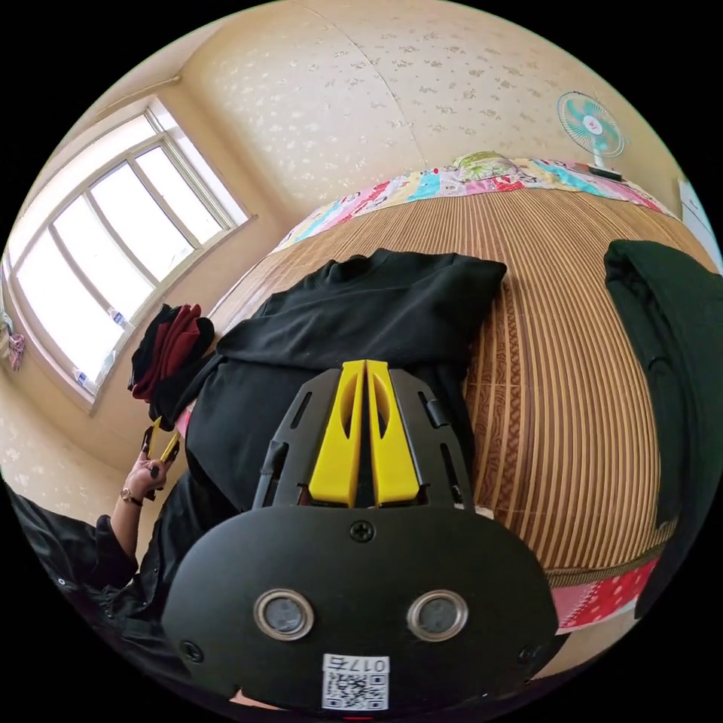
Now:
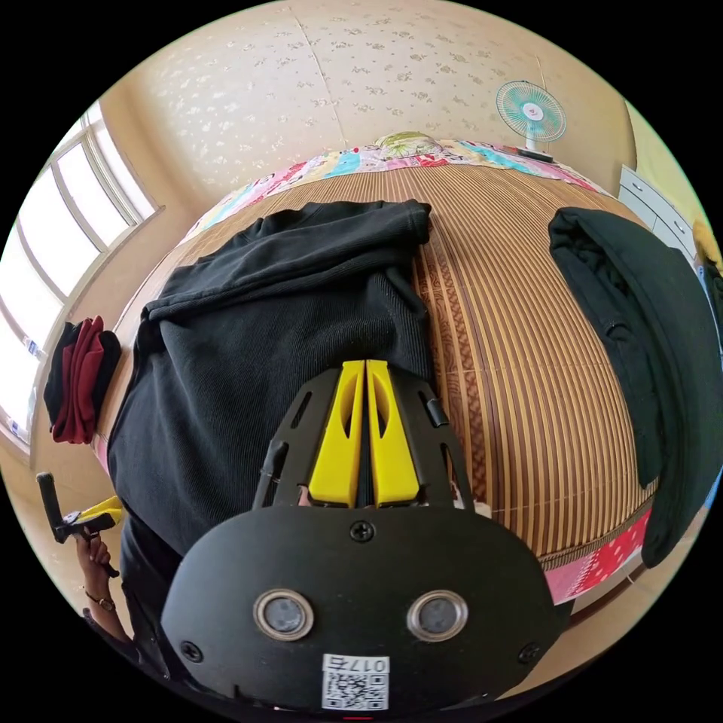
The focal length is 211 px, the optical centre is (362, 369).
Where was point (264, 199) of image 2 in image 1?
[352, 218]
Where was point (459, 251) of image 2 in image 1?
[524, 281]
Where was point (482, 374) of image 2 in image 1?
[526, 390]
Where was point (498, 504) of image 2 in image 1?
[518, 507]
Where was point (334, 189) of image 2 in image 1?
[415, 215]
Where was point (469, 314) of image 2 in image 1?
[524, 338]
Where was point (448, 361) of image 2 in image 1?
[499, 375]
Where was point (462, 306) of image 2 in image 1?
[518, 330]
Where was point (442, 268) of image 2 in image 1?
[507, 297]
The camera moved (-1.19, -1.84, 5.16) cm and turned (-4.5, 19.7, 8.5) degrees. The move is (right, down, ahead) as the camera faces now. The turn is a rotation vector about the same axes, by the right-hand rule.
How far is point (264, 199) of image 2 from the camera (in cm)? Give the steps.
Match in image 1: (352, 218)
Lens distortion: too large to triangulate
Depth: about 72.2 cm
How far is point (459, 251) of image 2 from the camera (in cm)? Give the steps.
Match in image 1: (524, 281)
Lens distortion: too large to triangulate
Depth: about 27.3 cm
